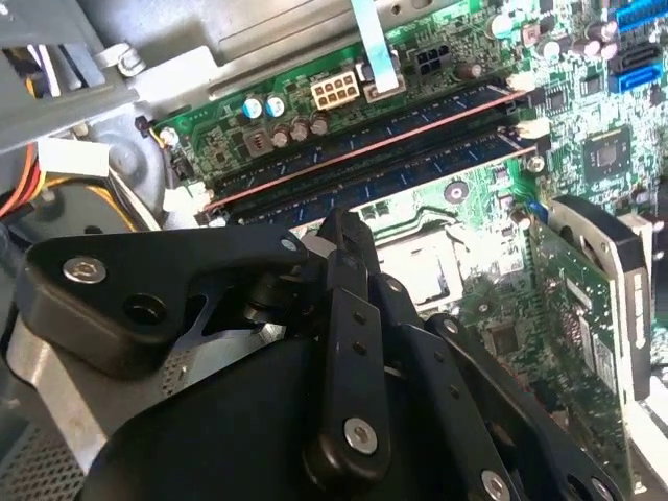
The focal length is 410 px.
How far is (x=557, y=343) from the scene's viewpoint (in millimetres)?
231

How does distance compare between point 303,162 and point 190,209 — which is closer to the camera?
point 303,162

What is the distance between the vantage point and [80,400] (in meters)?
0.061

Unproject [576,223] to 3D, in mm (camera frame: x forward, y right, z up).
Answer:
(165, 98, 10)

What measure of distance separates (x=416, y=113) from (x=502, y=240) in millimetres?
88

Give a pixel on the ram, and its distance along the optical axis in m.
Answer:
(418, 157), 0.184 m

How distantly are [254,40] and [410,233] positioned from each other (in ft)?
0.386

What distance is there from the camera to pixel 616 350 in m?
0.161

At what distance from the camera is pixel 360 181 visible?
0.188 metres

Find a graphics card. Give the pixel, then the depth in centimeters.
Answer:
[605,303], 15.6 centimeters

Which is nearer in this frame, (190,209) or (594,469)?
(594,469)

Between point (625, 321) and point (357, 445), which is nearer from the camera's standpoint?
point (357, 445)

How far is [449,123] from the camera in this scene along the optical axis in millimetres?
180

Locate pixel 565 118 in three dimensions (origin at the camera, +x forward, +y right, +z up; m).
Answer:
(0.188, 0.107, 0.060)

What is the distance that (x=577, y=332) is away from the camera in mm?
193

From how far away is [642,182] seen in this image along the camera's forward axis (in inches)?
7.96

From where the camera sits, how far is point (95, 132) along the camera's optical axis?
199 mm

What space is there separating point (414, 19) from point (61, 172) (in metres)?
0.170

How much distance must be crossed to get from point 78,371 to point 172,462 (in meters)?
0.024
